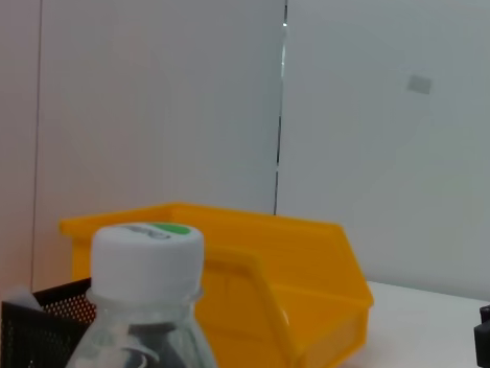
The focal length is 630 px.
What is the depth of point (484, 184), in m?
0.791
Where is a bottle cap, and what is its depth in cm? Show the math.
Pixel: (144, 262)
Edges: (91, 263), (203, 263)
Size in pixels = 203 - 91 = 112 px
Physical size ≈ 3.1 cm
Distance = focal length * physical size / size in pixels = 630 * 3.1 / 112 = 17.4 cm
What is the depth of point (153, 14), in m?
0.645
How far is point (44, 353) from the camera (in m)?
0.321
